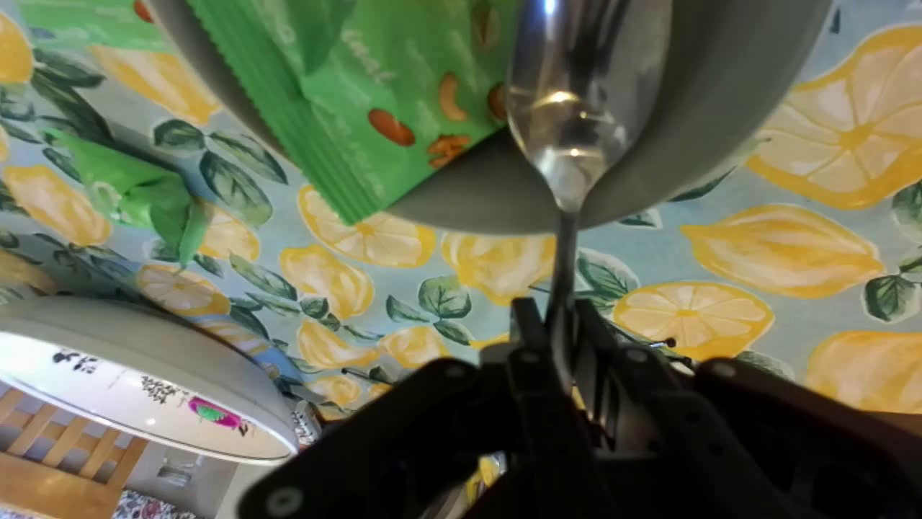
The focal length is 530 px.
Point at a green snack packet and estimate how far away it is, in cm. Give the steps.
Pixel: (135, 192)
Endpoints: (106, 217), (142, 160)
Apparent size = √((142 − 106)² + (217 − 160)²) = 67 px
Actual size ≈ 3.7 cm
Depth = focal length × actual size / apparent size = 530 × 3.7 / 67 = 29.3 cm
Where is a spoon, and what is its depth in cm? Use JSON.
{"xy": [584, 78], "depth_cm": 13.0}
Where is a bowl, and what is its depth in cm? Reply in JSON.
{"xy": [744, 40], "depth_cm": 11.4}
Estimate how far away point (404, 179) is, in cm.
16.2
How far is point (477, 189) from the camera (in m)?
0.171
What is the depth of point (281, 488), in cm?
8.3
